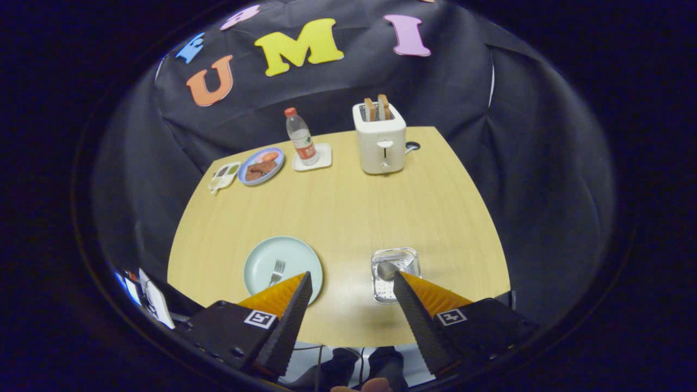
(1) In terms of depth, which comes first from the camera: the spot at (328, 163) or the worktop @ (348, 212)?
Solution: worktop @ (348, 212)
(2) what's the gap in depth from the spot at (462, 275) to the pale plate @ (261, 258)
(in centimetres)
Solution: 7.2
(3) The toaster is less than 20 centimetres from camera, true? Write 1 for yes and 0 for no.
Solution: 0
